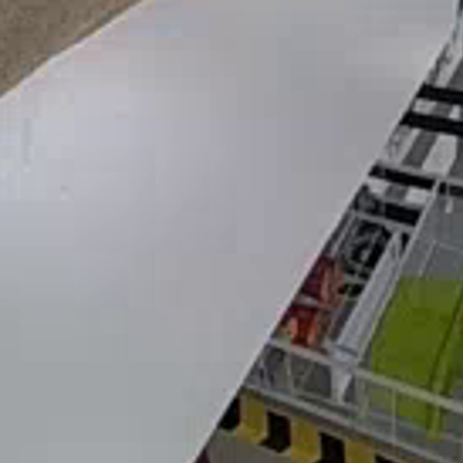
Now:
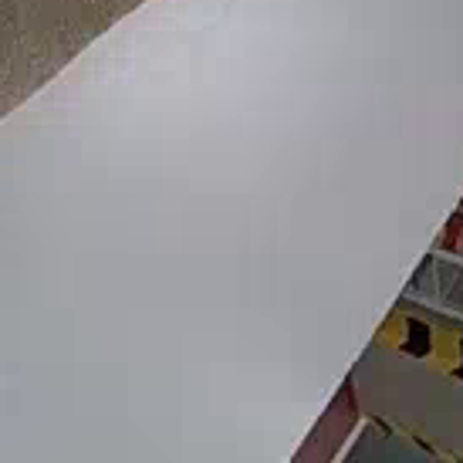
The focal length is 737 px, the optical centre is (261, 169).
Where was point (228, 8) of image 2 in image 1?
[27, 158]
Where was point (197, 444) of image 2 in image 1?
out of view
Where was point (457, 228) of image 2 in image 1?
[309, 320]
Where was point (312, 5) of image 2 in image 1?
[117, 147]
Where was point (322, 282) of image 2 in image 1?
[142, 406]
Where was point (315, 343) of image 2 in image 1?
out of view
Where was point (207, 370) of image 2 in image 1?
out of view
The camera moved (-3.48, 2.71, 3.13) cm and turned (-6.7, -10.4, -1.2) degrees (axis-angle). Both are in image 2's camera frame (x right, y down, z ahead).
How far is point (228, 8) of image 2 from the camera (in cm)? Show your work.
Same point in image 1: (27, 158)
Lens distortion: small
With the camera's turn undone = (27, 158) rotated by (6.7, 10.4, 1.2) degrees = (168, 70)
Disparity in y = 70 - 8 = 62 px
Pixels from centre = 70 - 169 = -99 px
Depth = (focal length * move down - pixels from centre * move ahead) / disparity = (737 * 2.71 - (-99) * 3.13) / 62 = (1997.27 - (-309.87)) / 62 = 2307.14 / 62 = 37.2 cm
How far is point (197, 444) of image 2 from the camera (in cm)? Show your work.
Same point in image 1: out of view, so can't triangulate
Depth ~ 46.3 cm
